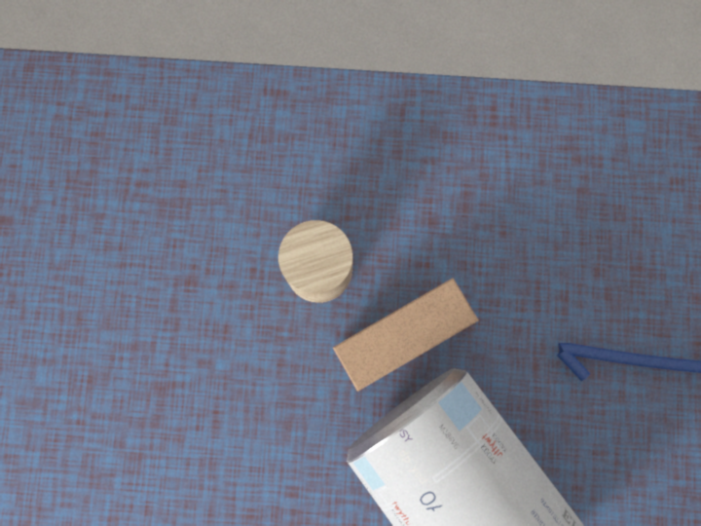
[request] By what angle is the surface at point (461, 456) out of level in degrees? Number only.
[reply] 11
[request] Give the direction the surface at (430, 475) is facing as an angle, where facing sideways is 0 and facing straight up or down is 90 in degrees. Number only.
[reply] 77
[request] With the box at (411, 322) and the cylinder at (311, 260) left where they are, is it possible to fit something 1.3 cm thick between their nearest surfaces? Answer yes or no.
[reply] Yes.
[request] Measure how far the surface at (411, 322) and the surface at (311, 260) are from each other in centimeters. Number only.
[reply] 6.1
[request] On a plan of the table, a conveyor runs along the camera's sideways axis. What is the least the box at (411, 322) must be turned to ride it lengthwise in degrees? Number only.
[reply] 30
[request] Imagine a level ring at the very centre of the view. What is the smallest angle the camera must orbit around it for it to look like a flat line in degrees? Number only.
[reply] 81
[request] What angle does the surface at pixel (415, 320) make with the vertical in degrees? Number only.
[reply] 90
